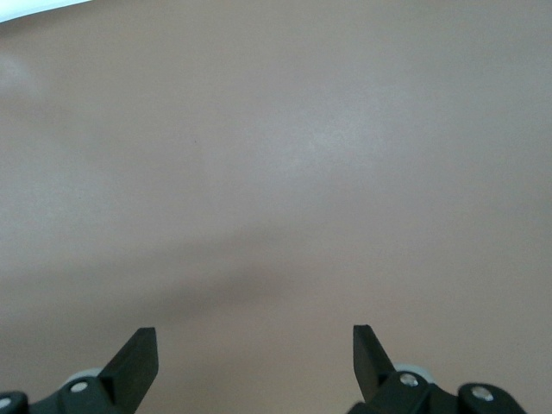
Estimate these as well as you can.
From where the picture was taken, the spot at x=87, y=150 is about 0.623 m away.
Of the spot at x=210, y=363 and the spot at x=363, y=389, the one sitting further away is the spot at x=210, y=363.
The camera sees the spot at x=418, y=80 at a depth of 0.605 m.
